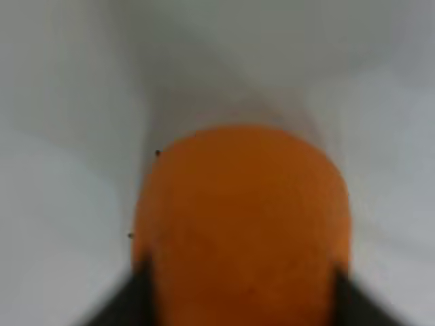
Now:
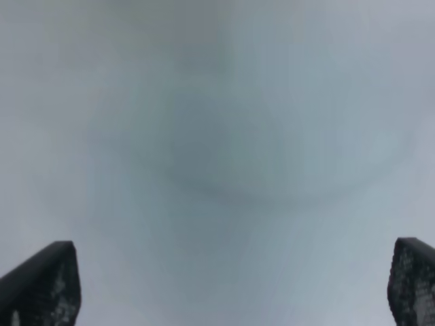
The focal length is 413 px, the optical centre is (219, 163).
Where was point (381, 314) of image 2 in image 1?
out of view
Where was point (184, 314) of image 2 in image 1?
[195, 59]
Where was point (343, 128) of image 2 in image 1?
out of view
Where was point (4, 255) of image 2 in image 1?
out of view
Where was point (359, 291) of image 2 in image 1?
out of view
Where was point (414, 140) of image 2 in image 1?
out of view
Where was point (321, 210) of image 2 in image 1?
out of view
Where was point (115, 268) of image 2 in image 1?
out of view
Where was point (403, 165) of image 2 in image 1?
out of view
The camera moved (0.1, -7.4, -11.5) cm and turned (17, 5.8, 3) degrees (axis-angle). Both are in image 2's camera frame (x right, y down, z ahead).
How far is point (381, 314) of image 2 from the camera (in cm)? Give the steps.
Same point in image 1: out of view, so can't triangulate
Depth by eye ≈ 22.4 cm
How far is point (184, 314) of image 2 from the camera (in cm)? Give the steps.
Same point in image 1: (195, 59)
Lens distortion: small
With the camera's turn undone = (195, 59) rotated by (-17, -5.8, -3) degrees = (152, 186)
Shift in y = 186 − 314 = -128 px
Pixels from centre = 186 − 163 = 23 px
Depth = (focal length × move down − pixels from centre × move ahead) ÷ shift = (413 × (-7.4) − 23 × (-11.5)) ÷ (-128) = (-3056.2 − (-264.5)) ÷ (-128) = -2791.7 ÷ (-128) = 21.8 cm
